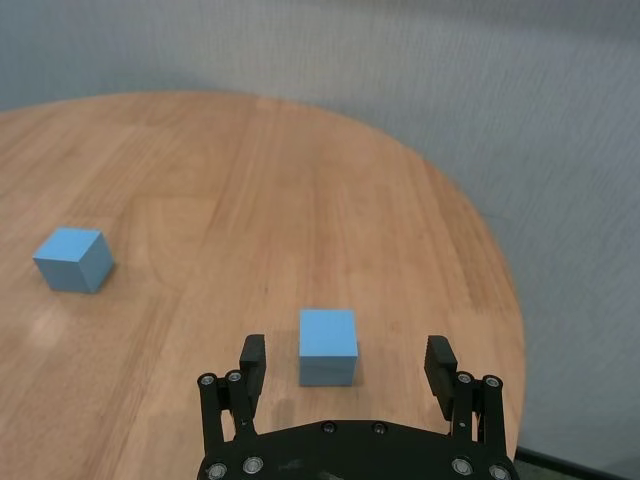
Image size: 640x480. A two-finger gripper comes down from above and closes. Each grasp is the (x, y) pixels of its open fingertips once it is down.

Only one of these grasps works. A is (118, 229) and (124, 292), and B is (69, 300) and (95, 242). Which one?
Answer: B

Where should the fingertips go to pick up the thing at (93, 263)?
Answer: [[18, 295], [123, 238]]

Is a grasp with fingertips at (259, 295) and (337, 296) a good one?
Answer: No

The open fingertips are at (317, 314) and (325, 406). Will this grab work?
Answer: Yes

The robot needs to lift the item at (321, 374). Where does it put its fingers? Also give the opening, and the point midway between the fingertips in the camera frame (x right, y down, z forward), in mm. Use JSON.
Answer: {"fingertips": [[280, 355], [369, 357]], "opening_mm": 51, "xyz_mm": [3, 65, 225]}

